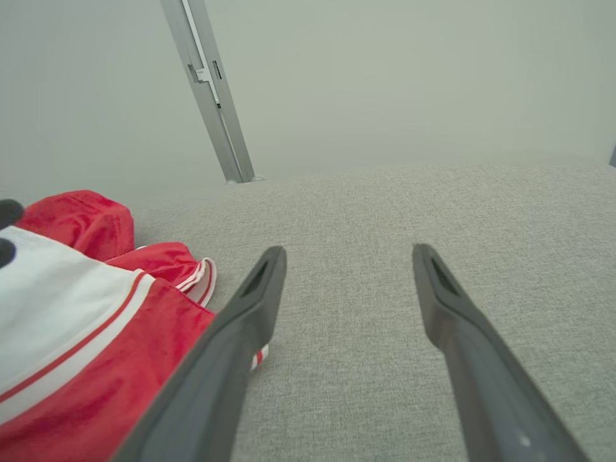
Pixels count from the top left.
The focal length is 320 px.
What's farther from the viewpoint: the surface at column 249, row 56 or the surface at column 430, row 360? In this photo, of the surface at column 249, row 56 and the surface at column 430, row 360, the more distant one is the surface at column 249, row 56.
What's farther from the viewpoint: the surface at column 297, row 41 or the garment located at column 54, row 321? In this photo, of the surface at column 297, row 41 and the garment located at column 54, row 321, the more distant one is the surface at column 297, row 41.
What's farther from the viewpoint: the surface at column 7, row 340 or the surface at column 199, row 80? In this photo, of the surface at column 7, row 340 and the surface at column 199, row 80, the more distant one is the surface at column 199, row 80.
